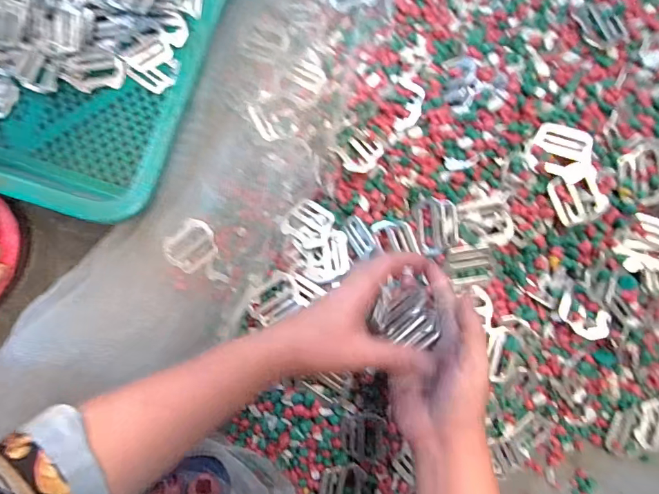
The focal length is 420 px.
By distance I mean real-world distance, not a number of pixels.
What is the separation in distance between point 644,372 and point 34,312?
0.656 m

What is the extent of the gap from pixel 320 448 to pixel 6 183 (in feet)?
1.259

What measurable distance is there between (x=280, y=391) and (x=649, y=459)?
46.9cm

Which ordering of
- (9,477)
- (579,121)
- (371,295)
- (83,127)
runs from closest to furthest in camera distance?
1. (9,477)
2. (371,295)
3. (579,121)
4. (83,127)

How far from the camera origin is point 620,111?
0.426m

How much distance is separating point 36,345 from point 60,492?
6.93 inches

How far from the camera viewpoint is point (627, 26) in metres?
0.445

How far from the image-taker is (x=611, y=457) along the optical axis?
1.699 ft

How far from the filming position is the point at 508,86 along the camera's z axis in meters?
0.420

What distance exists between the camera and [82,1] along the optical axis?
0.476 m

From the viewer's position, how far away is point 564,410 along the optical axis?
50.1 cm

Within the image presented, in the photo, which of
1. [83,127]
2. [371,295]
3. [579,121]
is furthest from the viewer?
[83,127]

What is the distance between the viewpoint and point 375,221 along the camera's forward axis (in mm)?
463

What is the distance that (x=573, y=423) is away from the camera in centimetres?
50.6

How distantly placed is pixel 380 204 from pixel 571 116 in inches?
8.06

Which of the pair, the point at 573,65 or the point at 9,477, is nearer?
the point at 9,477

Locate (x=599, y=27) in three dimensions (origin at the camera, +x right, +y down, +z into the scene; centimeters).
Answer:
(28.3, -23.1, 44.5)

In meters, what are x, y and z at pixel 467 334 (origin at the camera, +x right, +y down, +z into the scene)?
(0.098, 0.063, 0.302)

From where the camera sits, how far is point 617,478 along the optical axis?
1.716 feet

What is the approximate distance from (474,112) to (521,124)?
4.7 centimetres

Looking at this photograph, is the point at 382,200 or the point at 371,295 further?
the point at 382,200

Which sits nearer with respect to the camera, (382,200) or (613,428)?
(382,200)

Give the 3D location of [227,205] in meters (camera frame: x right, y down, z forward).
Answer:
(-0.115, -0.047, 0.481)
